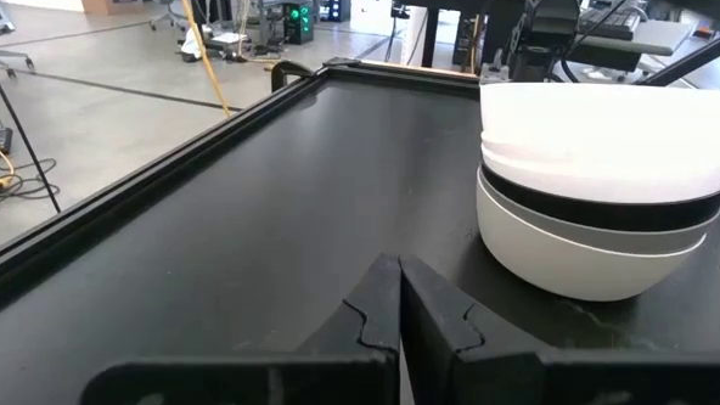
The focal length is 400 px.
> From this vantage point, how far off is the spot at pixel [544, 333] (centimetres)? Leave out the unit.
26.1
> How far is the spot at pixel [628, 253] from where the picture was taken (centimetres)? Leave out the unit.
22.6
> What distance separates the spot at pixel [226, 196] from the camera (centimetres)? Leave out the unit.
38.5
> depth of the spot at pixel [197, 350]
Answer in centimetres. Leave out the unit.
23.8
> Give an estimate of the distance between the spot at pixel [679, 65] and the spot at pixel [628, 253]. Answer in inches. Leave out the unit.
22.1
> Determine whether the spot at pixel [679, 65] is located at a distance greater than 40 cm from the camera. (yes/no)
yes
